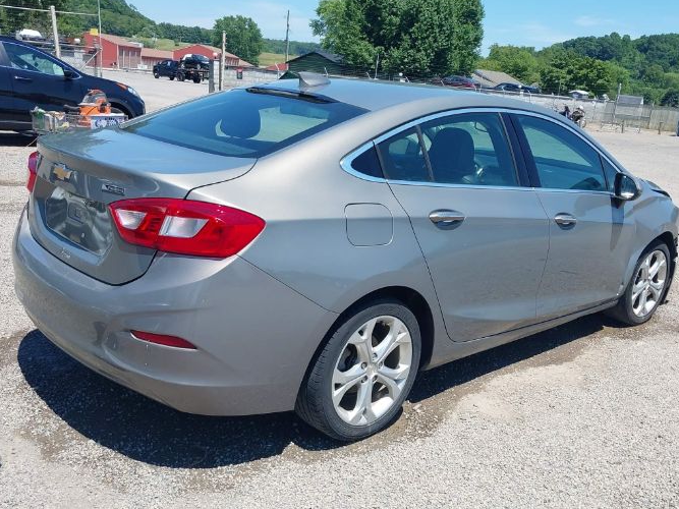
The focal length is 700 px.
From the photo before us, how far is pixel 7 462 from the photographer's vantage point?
3.01 m

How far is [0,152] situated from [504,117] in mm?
9556

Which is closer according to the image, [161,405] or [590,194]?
[161,405]

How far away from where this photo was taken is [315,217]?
2.94m

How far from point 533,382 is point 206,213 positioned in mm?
2511

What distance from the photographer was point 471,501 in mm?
2986

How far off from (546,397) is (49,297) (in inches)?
108

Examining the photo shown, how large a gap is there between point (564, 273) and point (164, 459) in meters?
2.61

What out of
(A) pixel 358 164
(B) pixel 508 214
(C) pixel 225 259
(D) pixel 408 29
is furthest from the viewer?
(D) pixel 408 29

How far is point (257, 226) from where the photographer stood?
278cm

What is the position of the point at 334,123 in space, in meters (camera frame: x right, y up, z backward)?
(-0.02, 0.62, -3.33)

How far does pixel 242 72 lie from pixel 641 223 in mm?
39093

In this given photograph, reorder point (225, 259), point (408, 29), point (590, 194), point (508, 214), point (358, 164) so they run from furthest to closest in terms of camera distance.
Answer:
point (408, 29)
point (590, 194)
point (508, 214)
point (358, 164)
point (225, 259)

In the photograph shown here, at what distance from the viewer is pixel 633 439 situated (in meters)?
3.64

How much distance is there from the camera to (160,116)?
13.0 ft

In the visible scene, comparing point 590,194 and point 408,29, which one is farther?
point 408,29

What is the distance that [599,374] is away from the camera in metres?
4.49

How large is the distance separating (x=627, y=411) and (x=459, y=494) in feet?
4.82

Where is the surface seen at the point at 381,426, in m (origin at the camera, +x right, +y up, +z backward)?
(0.21, -0.86, -3.46)

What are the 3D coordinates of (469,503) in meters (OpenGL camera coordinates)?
(0.56, -1.08, -2.97)

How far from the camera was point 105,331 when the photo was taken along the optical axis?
2862 mm

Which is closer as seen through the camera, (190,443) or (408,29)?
(190,443)

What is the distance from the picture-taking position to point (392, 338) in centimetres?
336
